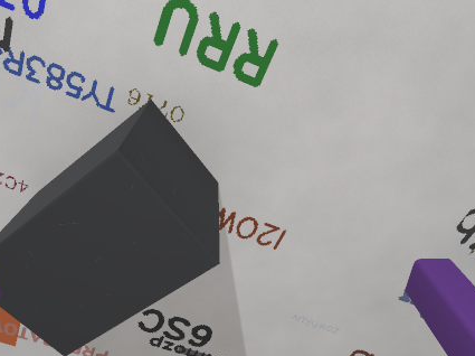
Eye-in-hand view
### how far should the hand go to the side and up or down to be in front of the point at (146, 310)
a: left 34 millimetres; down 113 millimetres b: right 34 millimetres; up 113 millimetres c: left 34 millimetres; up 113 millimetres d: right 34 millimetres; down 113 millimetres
a

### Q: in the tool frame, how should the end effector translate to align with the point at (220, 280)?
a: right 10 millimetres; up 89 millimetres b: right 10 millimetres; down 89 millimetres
b

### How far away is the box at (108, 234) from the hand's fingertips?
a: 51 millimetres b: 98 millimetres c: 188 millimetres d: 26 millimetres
a

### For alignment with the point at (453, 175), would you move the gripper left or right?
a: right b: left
a

